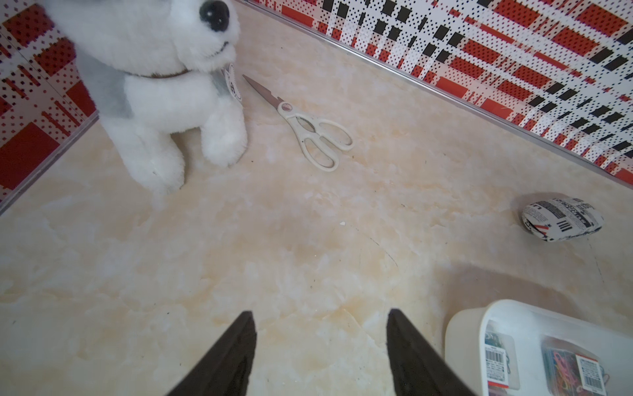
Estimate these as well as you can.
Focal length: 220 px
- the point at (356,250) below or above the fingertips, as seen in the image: above
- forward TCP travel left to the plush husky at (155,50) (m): 0.11
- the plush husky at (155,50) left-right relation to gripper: left
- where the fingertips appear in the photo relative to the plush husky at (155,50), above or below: below
